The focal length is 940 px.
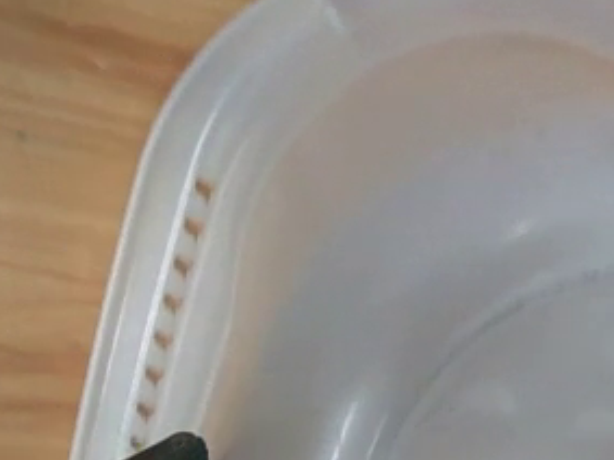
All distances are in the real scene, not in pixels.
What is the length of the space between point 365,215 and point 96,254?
153 mm

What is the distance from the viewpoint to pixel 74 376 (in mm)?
291

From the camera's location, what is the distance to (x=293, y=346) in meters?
0.14

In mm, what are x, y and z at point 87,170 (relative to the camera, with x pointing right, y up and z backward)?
(-58, 15, -275)

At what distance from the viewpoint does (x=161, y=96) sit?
27.0cm

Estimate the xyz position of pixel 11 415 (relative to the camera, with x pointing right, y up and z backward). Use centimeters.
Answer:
(-8.5, -5.6, -29.3)

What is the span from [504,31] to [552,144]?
0.13m

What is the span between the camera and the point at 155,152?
0.27 m

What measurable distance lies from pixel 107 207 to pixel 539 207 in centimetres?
17.2

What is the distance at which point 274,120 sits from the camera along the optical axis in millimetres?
255

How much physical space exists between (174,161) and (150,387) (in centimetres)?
6.7

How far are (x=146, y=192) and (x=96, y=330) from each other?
0.147ft

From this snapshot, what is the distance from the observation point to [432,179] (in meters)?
0.14

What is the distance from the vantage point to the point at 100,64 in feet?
0.88

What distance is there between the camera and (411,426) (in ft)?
0.44

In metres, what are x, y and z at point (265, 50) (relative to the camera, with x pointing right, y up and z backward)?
(-0.009, 0.047, -0.261)

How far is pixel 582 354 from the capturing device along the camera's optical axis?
5.17 inches
